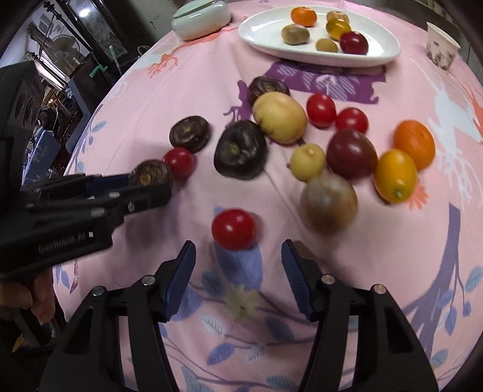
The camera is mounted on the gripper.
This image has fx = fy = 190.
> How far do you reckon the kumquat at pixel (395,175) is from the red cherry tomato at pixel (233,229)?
116 mm
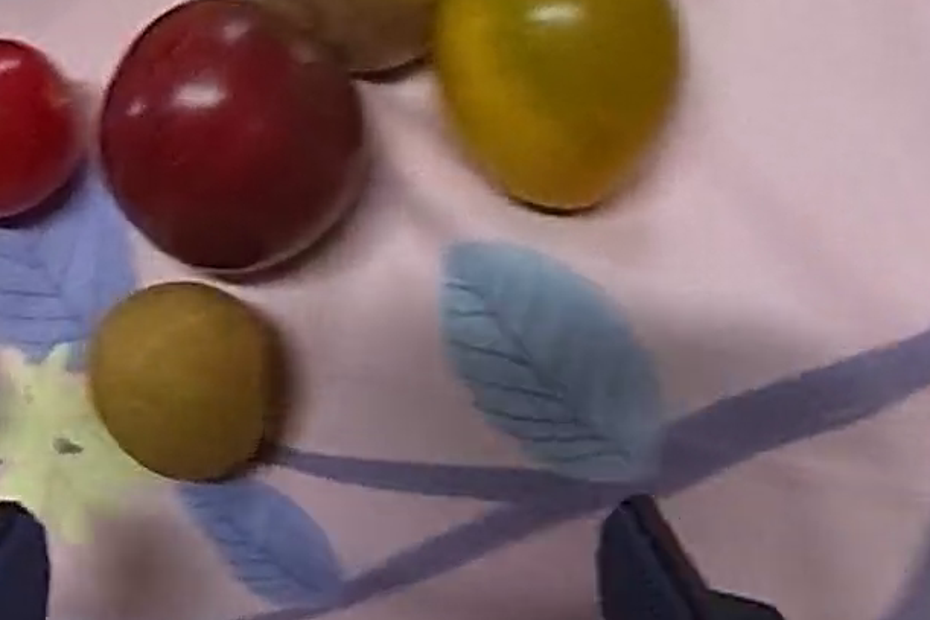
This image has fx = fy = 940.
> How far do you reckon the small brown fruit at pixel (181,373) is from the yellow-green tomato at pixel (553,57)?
67 mm
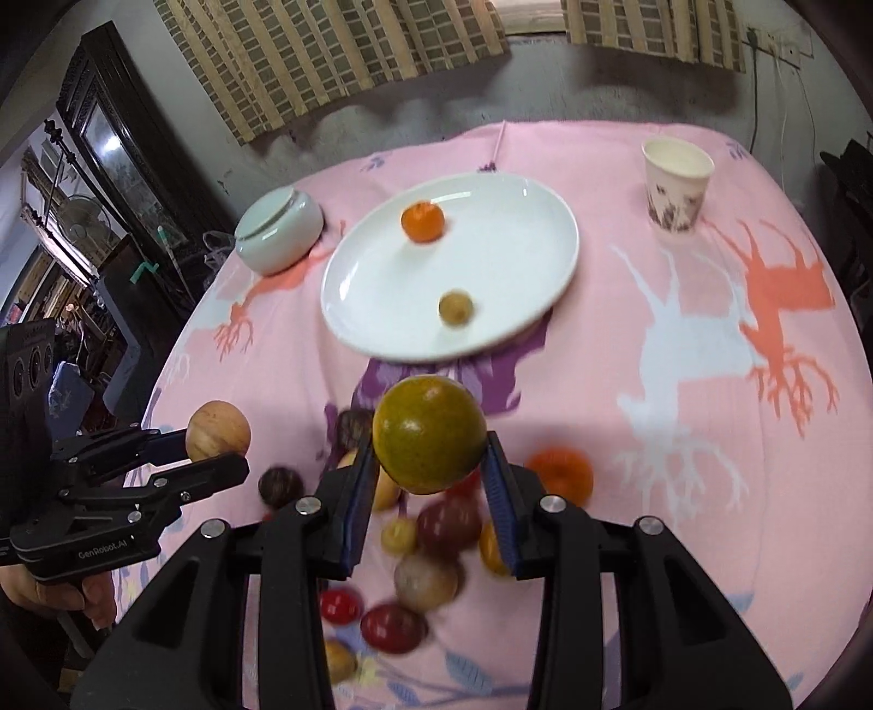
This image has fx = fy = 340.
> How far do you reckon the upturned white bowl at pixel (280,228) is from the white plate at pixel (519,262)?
308 mm
